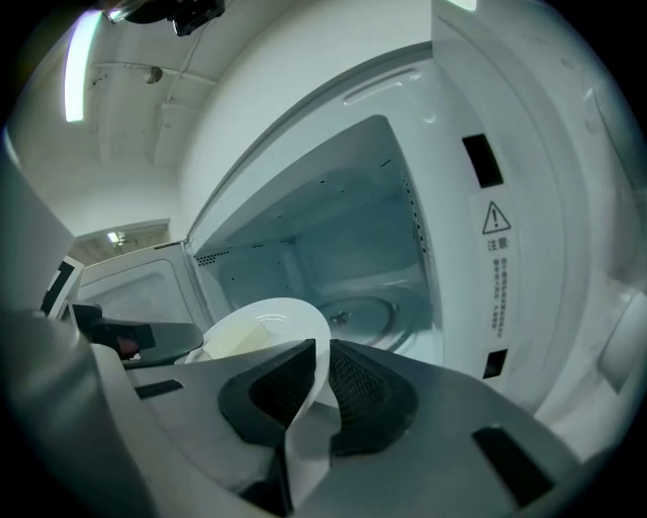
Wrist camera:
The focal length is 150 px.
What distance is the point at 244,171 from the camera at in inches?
approximately 3.7 inches
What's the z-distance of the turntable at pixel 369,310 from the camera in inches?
approximately 9.8 inches
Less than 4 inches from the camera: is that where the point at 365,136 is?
yes
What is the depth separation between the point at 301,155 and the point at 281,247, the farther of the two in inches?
approximately 12.1 inches
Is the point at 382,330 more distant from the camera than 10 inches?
no
